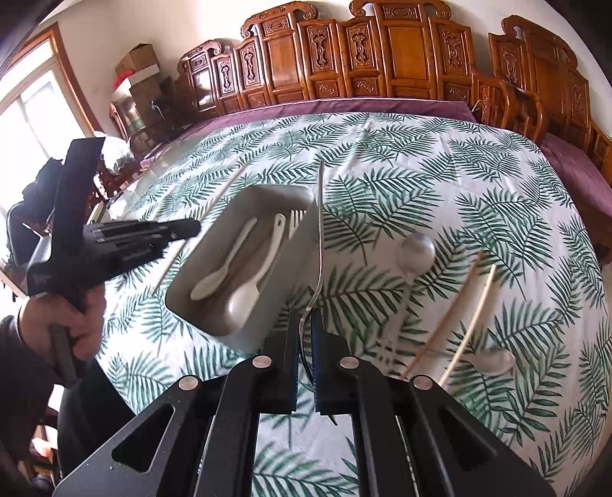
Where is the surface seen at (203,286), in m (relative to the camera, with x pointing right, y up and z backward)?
(-0.128, -0.036, -0.279)

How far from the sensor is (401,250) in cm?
26.3

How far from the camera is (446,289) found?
0.22 metres

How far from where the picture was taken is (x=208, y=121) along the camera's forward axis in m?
1.40

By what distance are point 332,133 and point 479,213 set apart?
375mm

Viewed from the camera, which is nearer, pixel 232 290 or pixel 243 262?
pixel 232 290

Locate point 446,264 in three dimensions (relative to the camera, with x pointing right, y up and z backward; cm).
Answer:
(16.3, -0.8, -23.6)

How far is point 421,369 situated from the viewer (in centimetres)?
18.0

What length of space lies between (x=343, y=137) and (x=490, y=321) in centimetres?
46.0

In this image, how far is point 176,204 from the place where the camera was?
0.47 metres

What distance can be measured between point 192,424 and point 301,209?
0.29m

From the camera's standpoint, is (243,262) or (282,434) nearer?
(282,434)

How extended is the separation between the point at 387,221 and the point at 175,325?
1.034 feet

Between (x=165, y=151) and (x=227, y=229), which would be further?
(x=165, y=151)

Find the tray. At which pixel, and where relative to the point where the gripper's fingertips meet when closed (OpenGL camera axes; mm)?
(268, 199), offset (-54, 122, -203)

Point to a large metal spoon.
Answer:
(320, 229)

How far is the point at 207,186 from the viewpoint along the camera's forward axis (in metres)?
0.48

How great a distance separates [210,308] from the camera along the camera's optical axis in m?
0.27

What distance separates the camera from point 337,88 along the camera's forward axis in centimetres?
103.0
